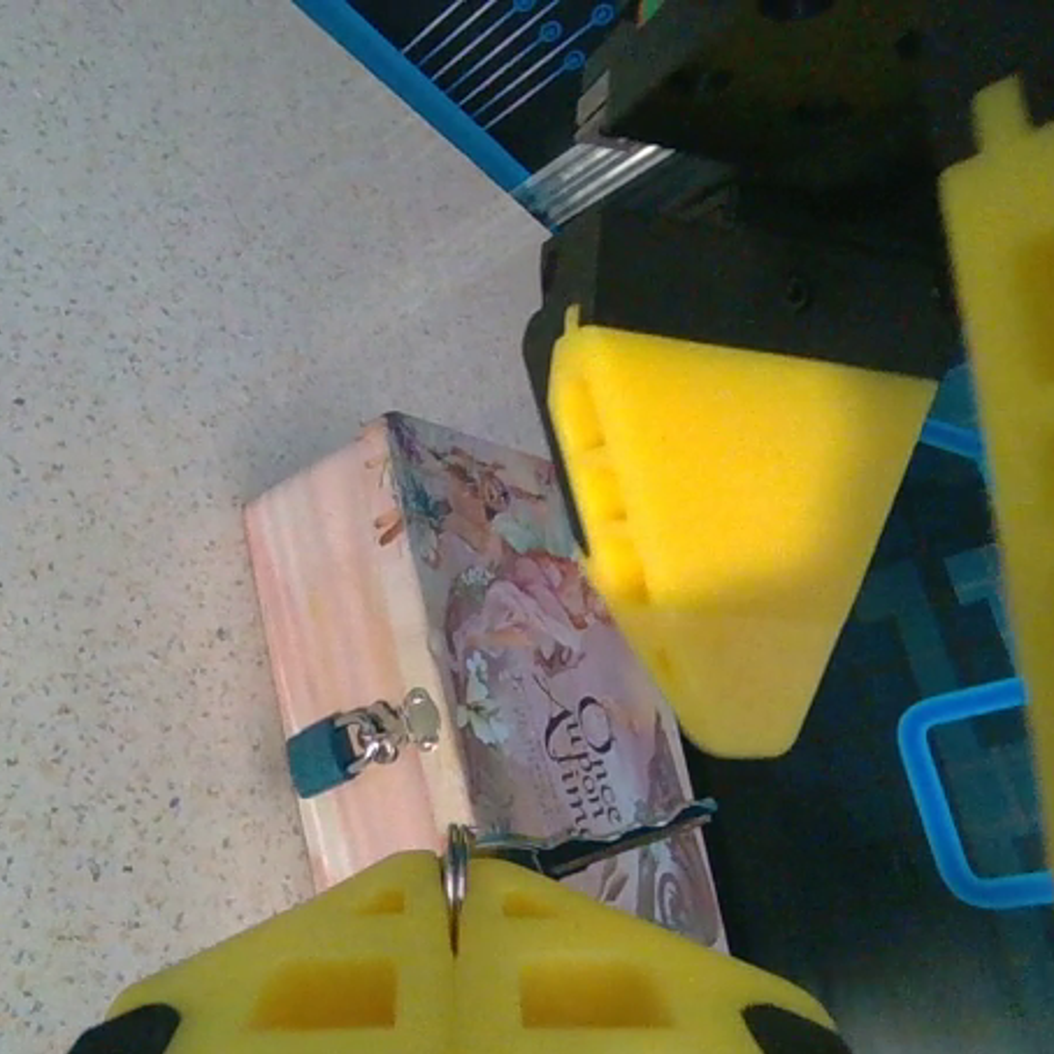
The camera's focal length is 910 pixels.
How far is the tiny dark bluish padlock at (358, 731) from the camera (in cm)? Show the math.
Real size ~ 2.1 cm
Endpoints: (350, 710), (371, 762)
Apparent size = sqrt((371 - 350)**2 + (762 - 710)**2) = 56 px
Distance from the camera = focal length * real size / apparent size = 910 * 2.1 / 56 = 34.1 cm
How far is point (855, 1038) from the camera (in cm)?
59.2
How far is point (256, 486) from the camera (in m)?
0.41
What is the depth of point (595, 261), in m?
0.12
